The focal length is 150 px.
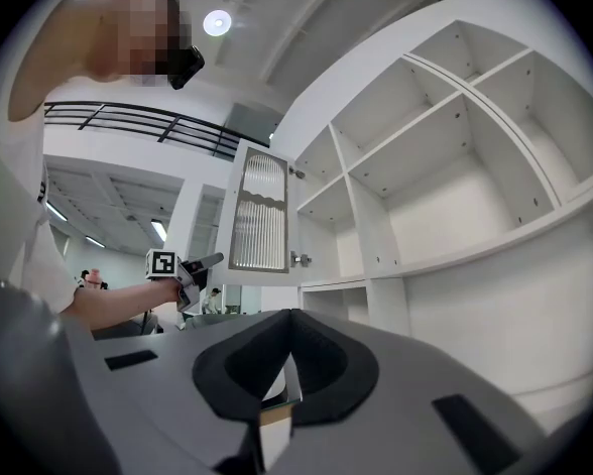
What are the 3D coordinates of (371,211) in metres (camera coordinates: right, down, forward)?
(0.234, -0.081, 0.444)

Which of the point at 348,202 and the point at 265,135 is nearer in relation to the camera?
the point at 348,202

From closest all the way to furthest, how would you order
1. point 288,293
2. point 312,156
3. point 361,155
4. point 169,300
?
point 169,300
point 361,155
point 312,156
point 288,293

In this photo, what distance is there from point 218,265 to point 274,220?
26.7 cm

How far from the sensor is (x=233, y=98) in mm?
2498

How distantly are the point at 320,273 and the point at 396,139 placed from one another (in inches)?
20.97

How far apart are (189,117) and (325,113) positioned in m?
2.272

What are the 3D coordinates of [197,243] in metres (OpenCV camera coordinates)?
(-2.396, 0.157, 3.274)

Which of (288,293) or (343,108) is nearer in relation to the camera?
(343,108)

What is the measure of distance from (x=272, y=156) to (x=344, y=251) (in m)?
0.574

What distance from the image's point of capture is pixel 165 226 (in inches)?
92.36

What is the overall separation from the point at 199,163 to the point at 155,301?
1.795 metres

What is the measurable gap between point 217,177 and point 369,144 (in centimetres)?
161.6

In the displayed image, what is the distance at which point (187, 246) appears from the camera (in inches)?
47.93

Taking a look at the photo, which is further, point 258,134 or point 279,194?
point 258,134

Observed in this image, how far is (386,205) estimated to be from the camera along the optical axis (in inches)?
21.55

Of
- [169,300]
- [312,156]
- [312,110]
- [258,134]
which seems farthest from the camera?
[258,134]

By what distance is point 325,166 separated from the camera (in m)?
0.807

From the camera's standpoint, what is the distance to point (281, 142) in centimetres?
179.1

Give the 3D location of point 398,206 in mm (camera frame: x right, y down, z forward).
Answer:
(386, -116, 509)

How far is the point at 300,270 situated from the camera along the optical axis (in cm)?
57.1

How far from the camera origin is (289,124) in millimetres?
1707

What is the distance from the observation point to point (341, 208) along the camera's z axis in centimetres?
63.9
